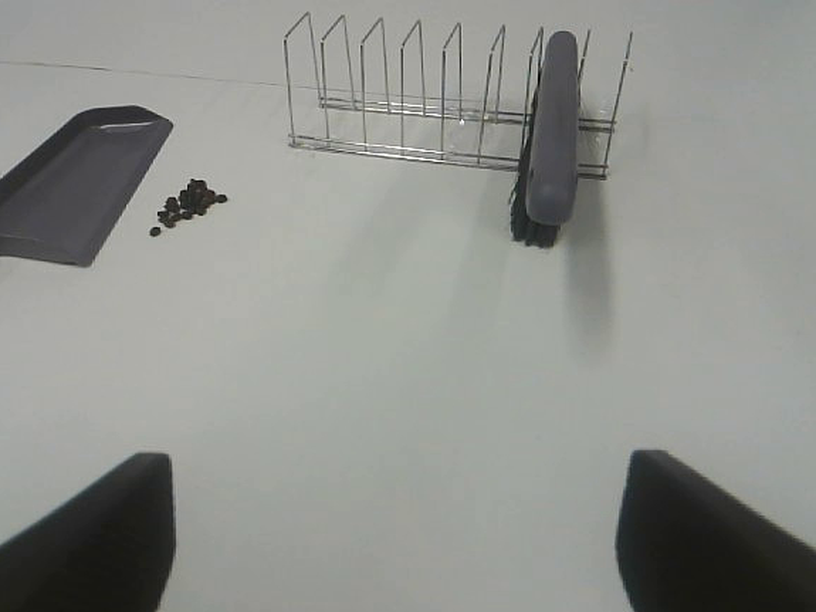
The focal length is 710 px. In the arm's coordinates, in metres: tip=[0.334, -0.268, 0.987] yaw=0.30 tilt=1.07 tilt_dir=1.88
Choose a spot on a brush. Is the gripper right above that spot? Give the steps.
Brush: pixel (552, 128)
Where the gripper would land: below the image
Offset right in the image ≈ 0.106 m
Offset up in the image ≈ 0.335 m
Image right, in the arm's axes = (cos(yaw), sin(yaw)) = (cos(0.30), sin(0.30)) = (0.955, 0.296)
Image up, in the arm's axes = (-sin(yaw), cos(yaw)) = (-0.296, 0.955)
Move = offset right * image right + offset up * image up = 0.106 * (0.955, 0.296) + 0.335 * (-0.296, 0.955) = (0.002, 0.351) m
Target = tip + move = (0.334, -0.268) + (0.002, 0.351) = (0.336, 0.083) m
Distance to move = sqrt(0.002^2 + 0.351^2) = 0.351 m
Lined up (within 0.02 m)? 0.351 >= 0.02, so no
